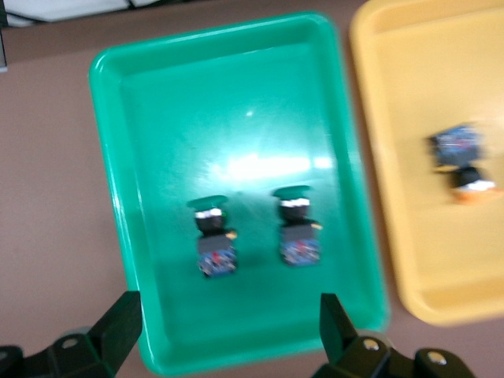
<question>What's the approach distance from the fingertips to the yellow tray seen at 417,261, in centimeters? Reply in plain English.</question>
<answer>The along-axis distance from the fingertips to the yellow tray seen at 417,261 works out to 15.9 centimeters.</answer>
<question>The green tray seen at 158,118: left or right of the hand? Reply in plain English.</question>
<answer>Relative to the gripper, the green tray seen at 158,118 is on the left.</answer>
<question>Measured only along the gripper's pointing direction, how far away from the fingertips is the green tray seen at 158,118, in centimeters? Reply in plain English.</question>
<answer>Along the tool axis, the green tray seen at 158,118 sits beyond the tool tip by 18.0 centimeters.</answer>
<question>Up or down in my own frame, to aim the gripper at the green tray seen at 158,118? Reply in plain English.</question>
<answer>To aim directly at the green tray seen at 158,118, the end effector must shift, in its own frame, up.</answer>
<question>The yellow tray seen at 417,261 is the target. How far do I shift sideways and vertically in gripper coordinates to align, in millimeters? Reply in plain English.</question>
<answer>The in-plane displacement from the gripper axis to the yellow tray seen at 417,261 amounts to 189 millimeters right and 36 millimeters down.</answer>
